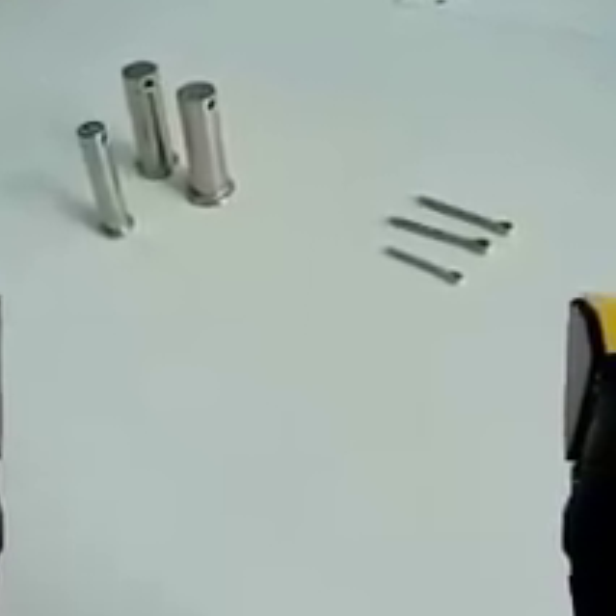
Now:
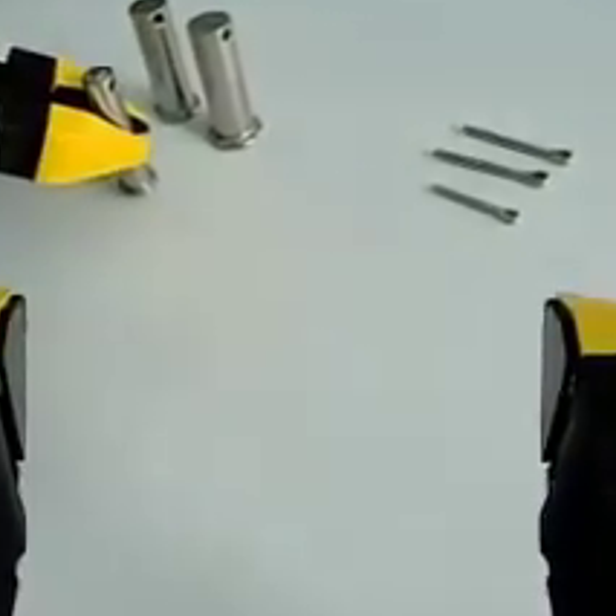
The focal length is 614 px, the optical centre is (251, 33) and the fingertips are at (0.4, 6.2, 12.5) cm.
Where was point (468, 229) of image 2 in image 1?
[418, 289]
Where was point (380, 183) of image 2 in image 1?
[342, 244]
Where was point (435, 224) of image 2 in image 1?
[389, 283]
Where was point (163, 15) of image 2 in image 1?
[152, 81]
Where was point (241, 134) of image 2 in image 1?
[216, 193]
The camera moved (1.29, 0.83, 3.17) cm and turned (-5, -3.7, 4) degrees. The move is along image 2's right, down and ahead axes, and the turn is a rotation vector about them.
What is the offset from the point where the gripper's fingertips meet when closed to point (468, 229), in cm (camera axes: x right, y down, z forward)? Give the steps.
Same point in image 1: (418, 289)
Lens distortion: too large to triangulate
Depth ≈ 22.5 cm
Right of the camera ≈ 8.6 cm
Down from the camera ≈ 7.8 cm
From the fingertips = (right, down, depth) − fingertips = (8.6, 7.8, 22.5) − (0.4, 6.2, 12.5) = (8.2, 1.6, 10.0) cm
Between the fingers? no
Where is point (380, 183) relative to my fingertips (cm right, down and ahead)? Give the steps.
Same point in image 1: (342, 244)
Lens distortion: small
Corrected for the turn = (342, 244) rotated by (5, 3.7, -4) degrees = (393, 180)
Parallax in x = 393 − 380 = 13 px
Pixels from centre = 393 − 251 = 142 px
Depth = (focal length × move right − pixels from centre × move ahead) / parallax = (614 × 1.29 − 142 × 3.17) / 13 = (792.06 − 450.14) / 13 = 341.92 / 13 = 26.3 cm
Right of the camera ≈ 5.7 cm
Down from the camera ≈ 6.7 cm
From the fingertips = (right, down, depth) − fingertips = (5.7, 6.7, 26.3) − (0.4, 6.2, 12.5) = (5.3, 0.5, 13.8) cm
Between the fingers? no
